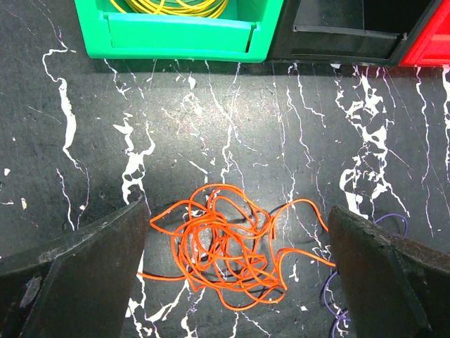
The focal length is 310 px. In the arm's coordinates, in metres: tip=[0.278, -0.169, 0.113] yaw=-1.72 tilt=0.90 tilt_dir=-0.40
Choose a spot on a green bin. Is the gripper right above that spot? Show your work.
Green bin: at (124, 35)
Spot straight below the gripper: (201, 191)
Offset right in the image ≈ -0.055 m
Offset up in the image ≈ 0.101 m
Image right, in the arm's axes = (cos(yaw), sin(yaw)) = (cos(-1.72), sin(-1.72)) = (-0.149, -0.989)
Image up, in the arm's axes = (-sin(yaw), cos(yaw)) = (0.989, -0.149)
Move = offset right * image right + offset up * image up = -0.055 * (-0.149, -0.989) + 0.101 * (0.989, -0.149) = (0.108, 0.039) m
Target = tip + move = (0.278, -0.169) + (0.108, 0.039) = (0.386, -0.130) m
Length of the move = sqrt(0.108^2 + 0.039^2) = 0.115 m
Lined up (within 0.02 m)? 0.115 >= 0.02, so no
